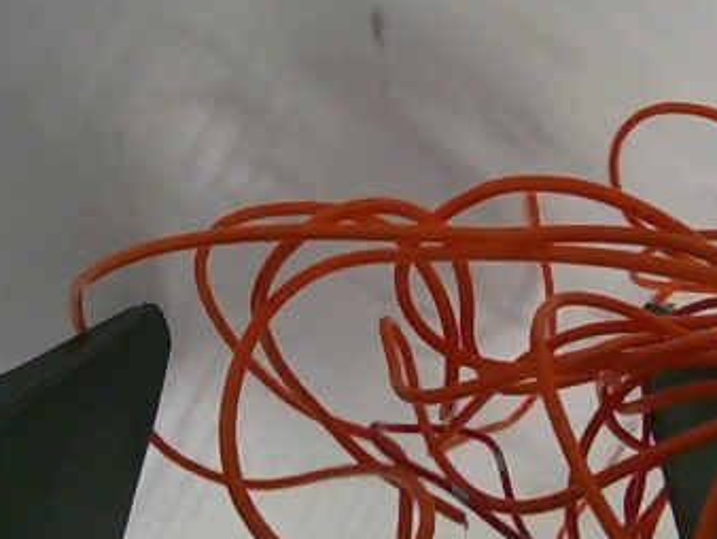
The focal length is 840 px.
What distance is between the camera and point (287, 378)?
0.168 meters

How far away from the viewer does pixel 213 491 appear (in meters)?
0.171

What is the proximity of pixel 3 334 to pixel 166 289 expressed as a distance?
29mm

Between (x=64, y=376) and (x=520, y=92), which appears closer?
(x=64, y=376)

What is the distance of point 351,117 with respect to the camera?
6.17 inches

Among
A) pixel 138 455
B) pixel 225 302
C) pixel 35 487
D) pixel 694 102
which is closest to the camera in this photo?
pixel 35 487

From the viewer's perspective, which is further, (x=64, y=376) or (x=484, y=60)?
(x=484, y=60)

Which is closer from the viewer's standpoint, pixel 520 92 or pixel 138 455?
pixel 138 455

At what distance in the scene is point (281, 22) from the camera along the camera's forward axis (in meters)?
0.147

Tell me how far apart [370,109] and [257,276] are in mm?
39

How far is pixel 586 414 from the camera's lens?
19.9cm

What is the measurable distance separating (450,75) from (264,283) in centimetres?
5.4

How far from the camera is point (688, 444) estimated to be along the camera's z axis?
0.114 metres

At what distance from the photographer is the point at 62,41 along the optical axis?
0.448ft

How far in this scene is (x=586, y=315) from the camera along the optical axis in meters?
0.189

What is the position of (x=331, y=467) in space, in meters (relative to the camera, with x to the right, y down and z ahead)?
(-0.007, 0.043, 0.179)

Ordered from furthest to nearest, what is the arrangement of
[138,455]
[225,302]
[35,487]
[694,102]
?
1. [694,102]
2. [225,302]
3. [138,455]
4. [35,487]

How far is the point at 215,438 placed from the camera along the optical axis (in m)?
0.168

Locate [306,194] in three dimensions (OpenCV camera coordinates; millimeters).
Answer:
(-11, -14, 158)

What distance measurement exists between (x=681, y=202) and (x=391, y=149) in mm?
75

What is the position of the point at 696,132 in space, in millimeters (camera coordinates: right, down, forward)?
(77, -31, 185)

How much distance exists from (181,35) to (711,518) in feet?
0.365

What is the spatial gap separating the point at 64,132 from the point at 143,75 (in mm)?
16
